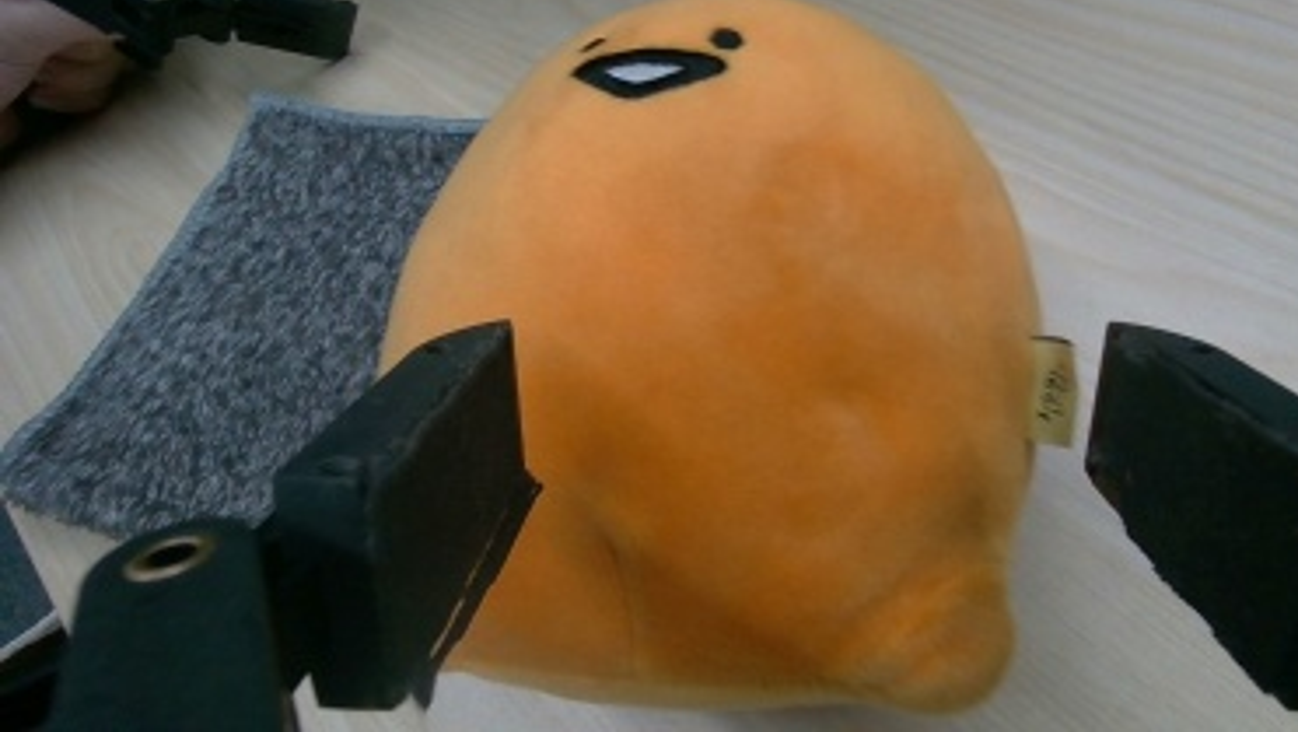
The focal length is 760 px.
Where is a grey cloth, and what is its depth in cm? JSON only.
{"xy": [229, 366], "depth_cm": 23.1}
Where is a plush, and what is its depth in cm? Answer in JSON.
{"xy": [781, 502], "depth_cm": 10.3}
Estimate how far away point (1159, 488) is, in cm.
8.6
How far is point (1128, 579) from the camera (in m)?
0.17
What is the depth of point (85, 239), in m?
0.28
